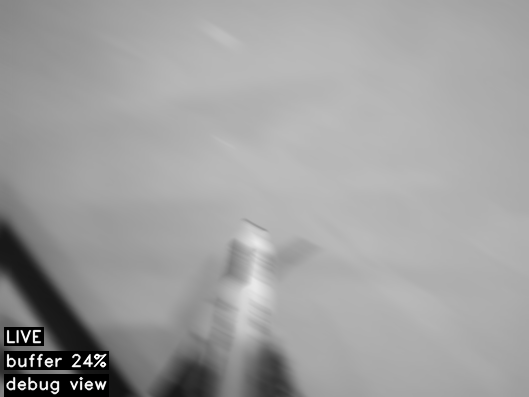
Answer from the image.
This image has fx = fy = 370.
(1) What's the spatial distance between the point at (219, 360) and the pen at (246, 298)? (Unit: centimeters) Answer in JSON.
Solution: {"answer_cm": 2.4}
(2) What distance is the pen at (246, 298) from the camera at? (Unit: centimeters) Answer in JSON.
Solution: {"answer_cm": 12.2}
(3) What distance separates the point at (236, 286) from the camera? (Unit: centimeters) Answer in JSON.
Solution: {"answer_cm": 12.8}
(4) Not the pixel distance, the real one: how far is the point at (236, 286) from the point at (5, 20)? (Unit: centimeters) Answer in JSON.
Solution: {"answer_cm": 46.0}
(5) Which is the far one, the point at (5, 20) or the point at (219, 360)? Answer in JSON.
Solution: {"answer": "point at (5, 20)"}
